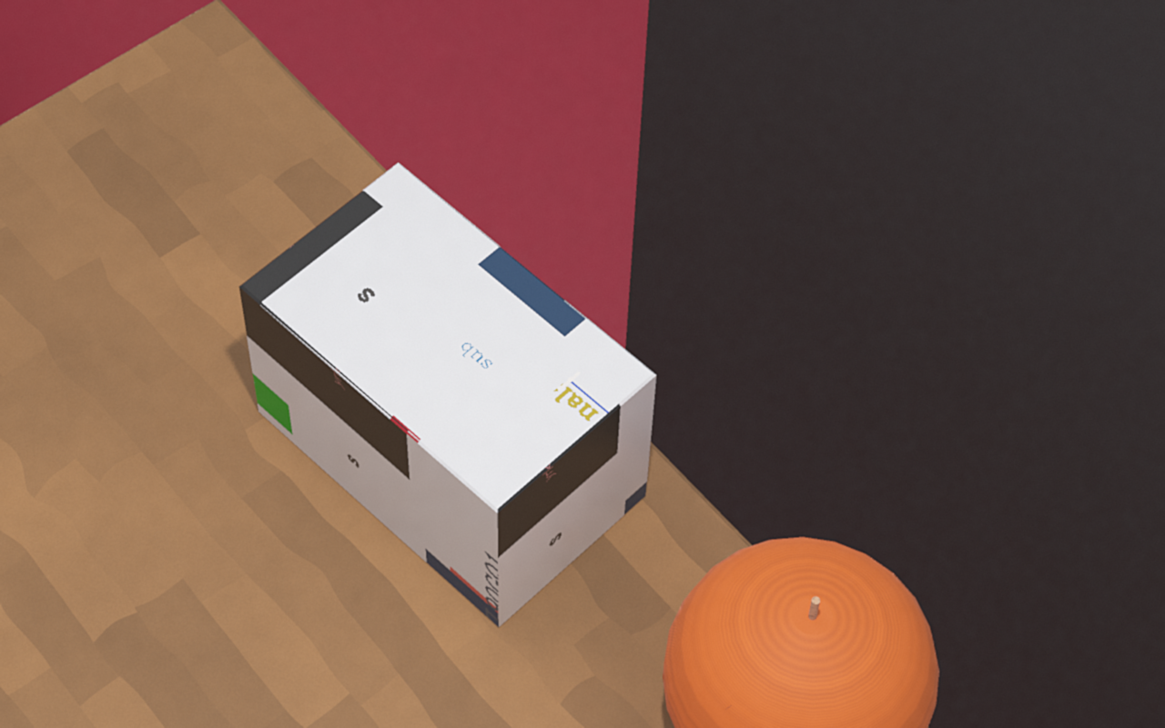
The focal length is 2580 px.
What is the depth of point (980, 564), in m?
1.266
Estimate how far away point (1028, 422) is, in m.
1.152
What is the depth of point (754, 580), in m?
0.765
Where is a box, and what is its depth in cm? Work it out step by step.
Location: (450, 390)
Edge pixels: (292, 245), (608, 529)
Apparent size = √((608 − 292)² + (529 − 245)²) = 425 px
True size ≈ 13.9 cm
Distance from the camera = focal length × true size / apparent size = 2580 × 13.9 / 425 = 84.4 cm
